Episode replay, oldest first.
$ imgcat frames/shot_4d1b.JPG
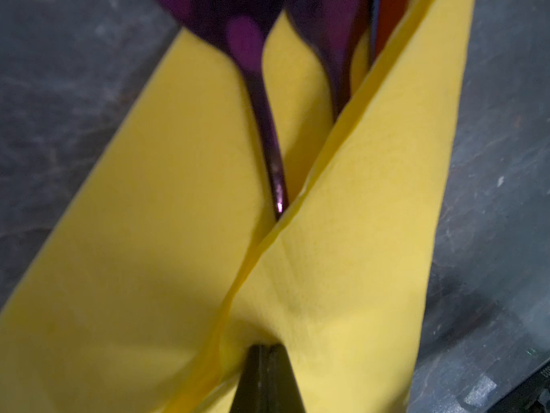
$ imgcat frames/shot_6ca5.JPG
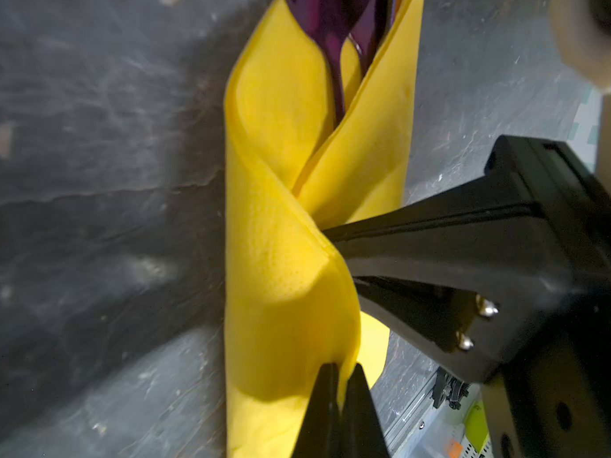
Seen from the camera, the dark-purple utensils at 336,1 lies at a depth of 3 inches.
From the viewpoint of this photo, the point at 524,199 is 3 inches away.
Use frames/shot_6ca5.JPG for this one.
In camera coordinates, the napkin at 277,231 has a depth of 3 inches.
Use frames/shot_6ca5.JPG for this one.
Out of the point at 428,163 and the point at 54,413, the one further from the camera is the point at 428,163.
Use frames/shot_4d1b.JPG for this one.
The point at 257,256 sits 3 inches from the camera.
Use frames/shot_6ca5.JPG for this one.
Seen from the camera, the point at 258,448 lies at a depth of 5 inches.
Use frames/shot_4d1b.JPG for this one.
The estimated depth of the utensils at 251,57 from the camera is 2 inches.
